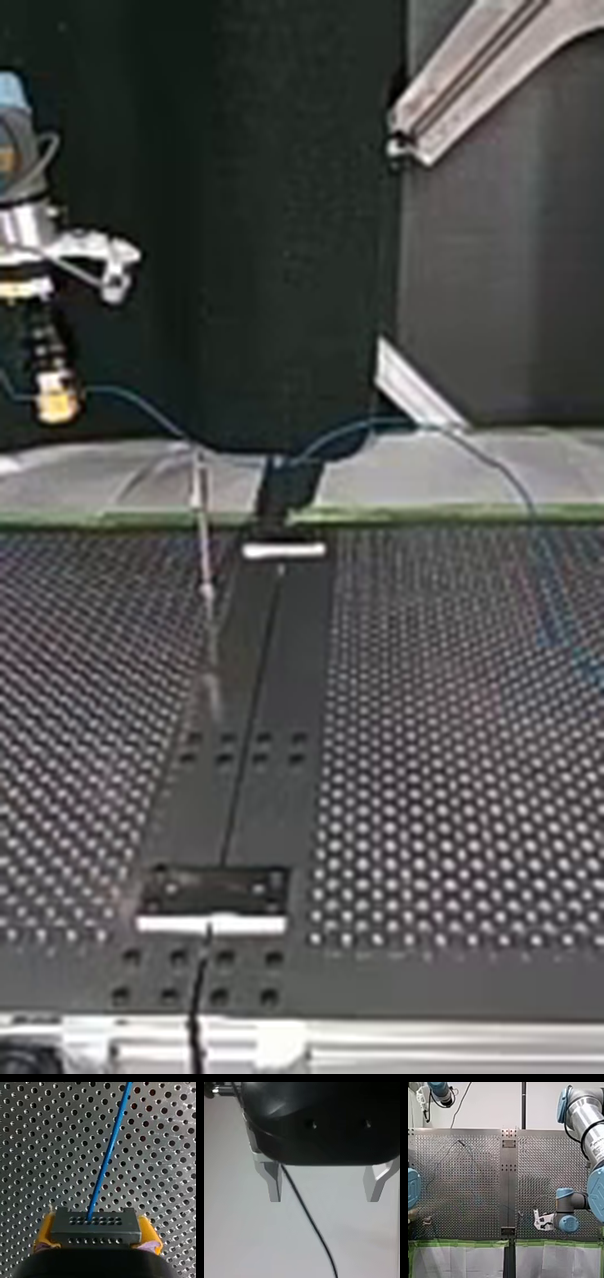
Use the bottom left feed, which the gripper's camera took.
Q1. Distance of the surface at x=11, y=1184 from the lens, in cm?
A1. around 39.2 centimeters

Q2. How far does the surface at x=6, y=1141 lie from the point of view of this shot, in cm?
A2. around 37.6 centimeters

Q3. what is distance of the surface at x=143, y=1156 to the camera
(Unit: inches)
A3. around 13.9 inches

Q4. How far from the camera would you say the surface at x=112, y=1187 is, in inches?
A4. around 14.6 inches

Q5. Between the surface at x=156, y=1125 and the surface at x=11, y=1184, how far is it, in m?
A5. around 0.238 meters

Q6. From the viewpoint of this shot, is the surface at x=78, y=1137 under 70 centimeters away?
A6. yes

